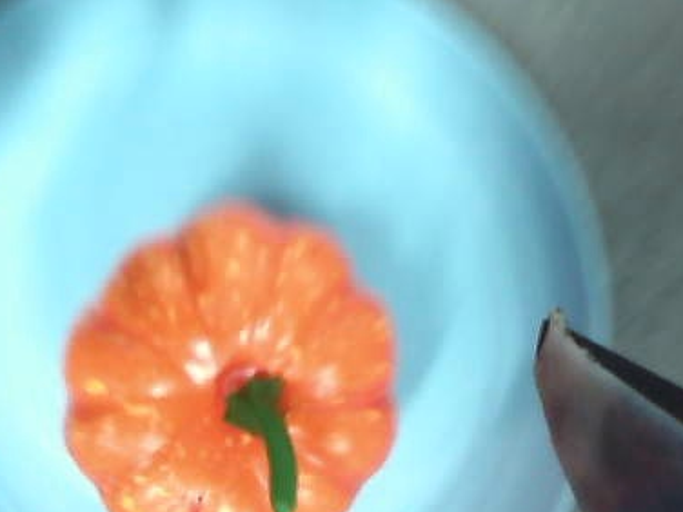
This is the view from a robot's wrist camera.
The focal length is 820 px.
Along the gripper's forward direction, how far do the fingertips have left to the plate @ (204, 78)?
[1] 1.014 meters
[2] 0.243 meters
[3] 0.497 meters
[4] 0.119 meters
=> [4]
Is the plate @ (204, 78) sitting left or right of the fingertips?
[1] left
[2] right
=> [1]
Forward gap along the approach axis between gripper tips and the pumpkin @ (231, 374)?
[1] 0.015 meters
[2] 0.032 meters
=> [2]
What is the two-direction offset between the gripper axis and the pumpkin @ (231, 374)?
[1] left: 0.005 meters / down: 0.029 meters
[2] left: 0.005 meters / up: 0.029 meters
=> [1]
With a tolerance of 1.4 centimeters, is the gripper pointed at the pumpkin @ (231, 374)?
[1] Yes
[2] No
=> [2]
